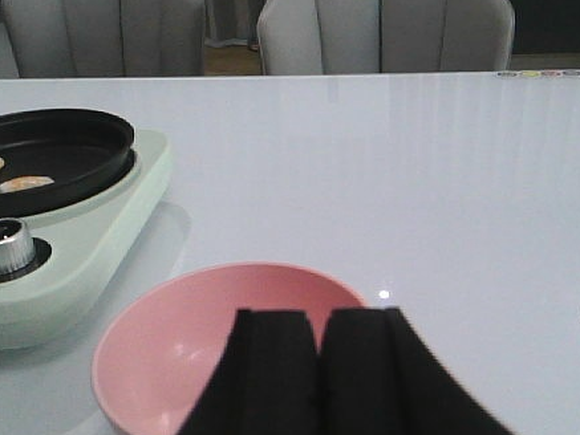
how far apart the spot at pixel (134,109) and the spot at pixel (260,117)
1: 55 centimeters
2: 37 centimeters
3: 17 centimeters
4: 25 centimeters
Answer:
3
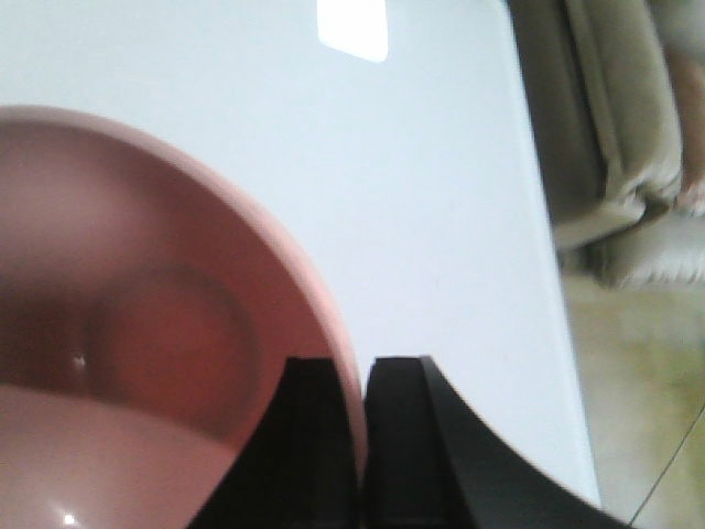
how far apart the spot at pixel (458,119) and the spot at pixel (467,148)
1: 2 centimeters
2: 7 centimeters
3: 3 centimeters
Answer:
3
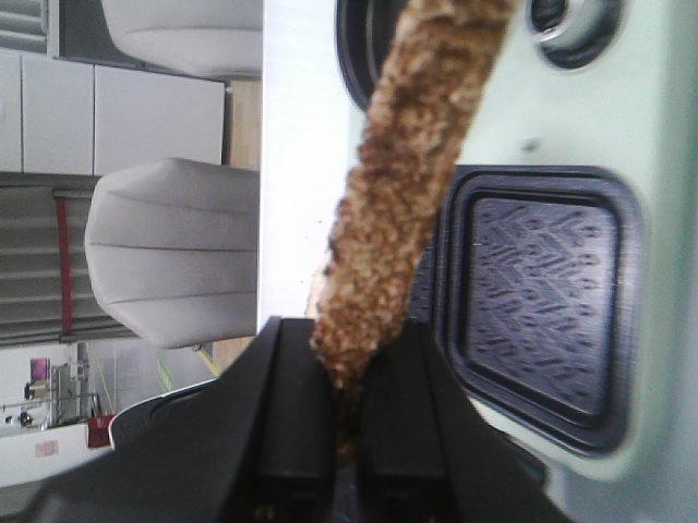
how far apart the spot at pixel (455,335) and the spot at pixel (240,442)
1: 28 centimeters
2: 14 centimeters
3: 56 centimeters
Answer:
1
